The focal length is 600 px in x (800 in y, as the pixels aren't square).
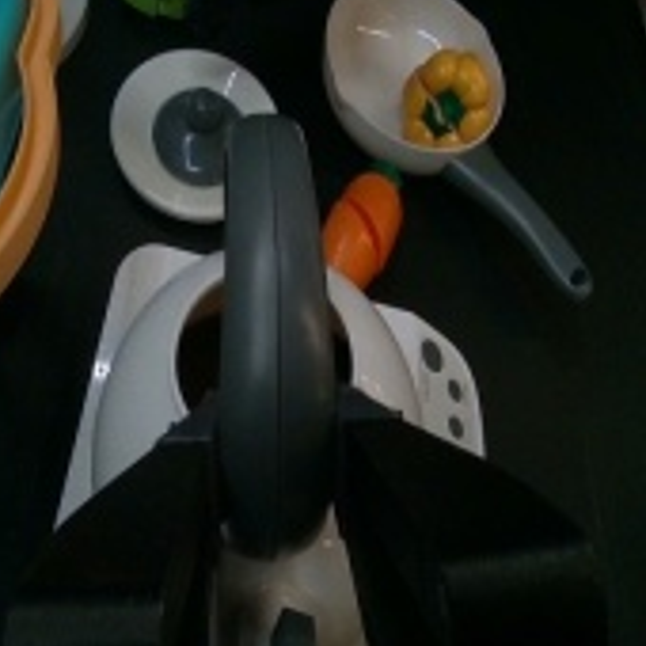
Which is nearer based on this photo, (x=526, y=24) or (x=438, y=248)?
(x=438, y=248)

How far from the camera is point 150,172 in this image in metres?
0.329

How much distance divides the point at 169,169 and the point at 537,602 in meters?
0.297

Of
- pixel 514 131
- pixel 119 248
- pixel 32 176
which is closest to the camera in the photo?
pixel 32 176

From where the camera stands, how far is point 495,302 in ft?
1.194

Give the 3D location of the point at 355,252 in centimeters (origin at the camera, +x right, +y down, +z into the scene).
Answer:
(1.6, -2.8, 31.8)

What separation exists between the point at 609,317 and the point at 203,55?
280 millimetres

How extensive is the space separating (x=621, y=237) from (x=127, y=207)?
317 millimetres

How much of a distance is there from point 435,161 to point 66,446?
24.1 cm

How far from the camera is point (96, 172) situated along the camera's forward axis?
0.332 m

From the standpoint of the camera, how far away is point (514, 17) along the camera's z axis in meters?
0.479

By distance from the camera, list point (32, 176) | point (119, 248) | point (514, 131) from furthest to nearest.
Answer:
point (514, 131) → point (119, 248) → point (32, 176)

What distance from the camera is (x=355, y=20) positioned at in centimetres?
41.3

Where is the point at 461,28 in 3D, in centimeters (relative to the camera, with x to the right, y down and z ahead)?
(9.6, -15.4, 42.5)

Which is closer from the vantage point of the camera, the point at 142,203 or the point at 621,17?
the point at 142,203

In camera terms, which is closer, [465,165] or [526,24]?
[465,165]

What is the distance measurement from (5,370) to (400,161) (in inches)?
9.39

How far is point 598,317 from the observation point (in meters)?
0.378

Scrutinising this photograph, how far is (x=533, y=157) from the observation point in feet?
1.384

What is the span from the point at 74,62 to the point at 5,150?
0.640ft

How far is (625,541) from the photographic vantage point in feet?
1.059

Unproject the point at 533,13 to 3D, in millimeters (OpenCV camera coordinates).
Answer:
(166, -184, 487)

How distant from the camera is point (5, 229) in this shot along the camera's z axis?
0.527 feet
